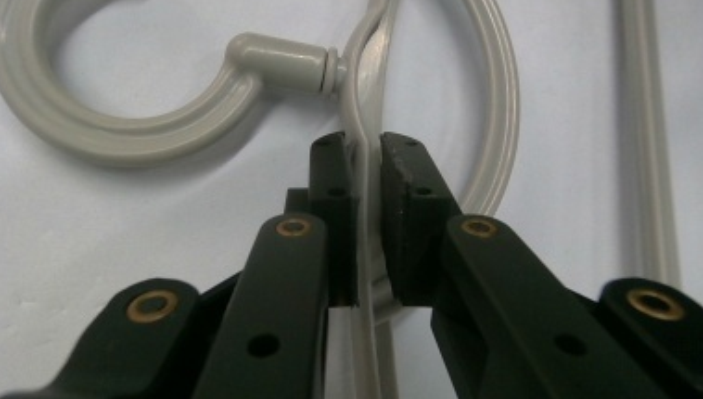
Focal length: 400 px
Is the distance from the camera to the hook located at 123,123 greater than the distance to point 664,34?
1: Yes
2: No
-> 2
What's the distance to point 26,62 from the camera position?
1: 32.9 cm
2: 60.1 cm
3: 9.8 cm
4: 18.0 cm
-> 3
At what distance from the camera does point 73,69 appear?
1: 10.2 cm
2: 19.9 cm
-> 1
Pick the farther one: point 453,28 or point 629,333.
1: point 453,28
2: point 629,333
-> 1
